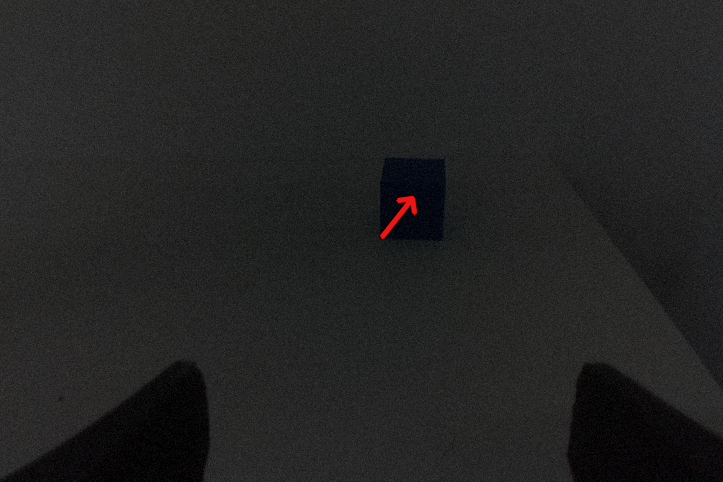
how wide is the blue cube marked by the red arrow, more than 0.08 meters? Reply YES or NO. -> NO
